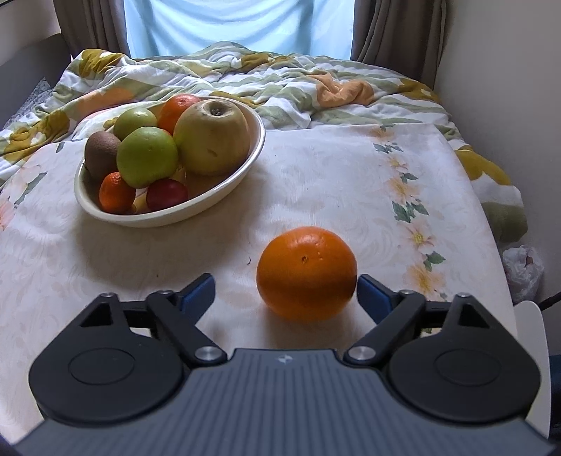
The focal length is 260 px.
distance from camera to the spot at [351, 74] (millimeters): 895
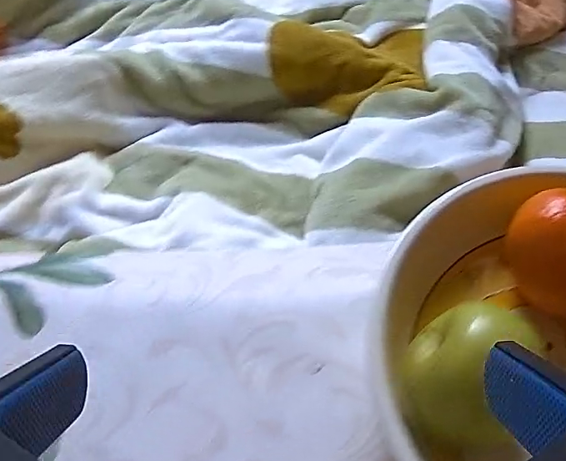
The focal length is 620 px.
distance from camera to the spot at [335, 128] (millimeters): 604
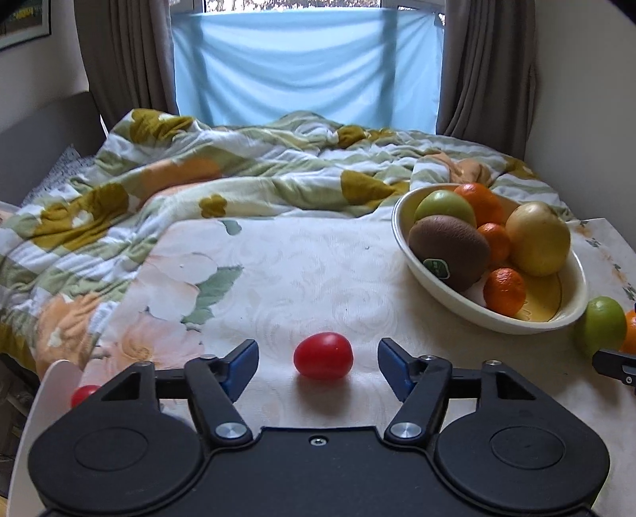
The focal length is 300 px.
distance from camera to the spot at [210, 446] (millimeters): 58
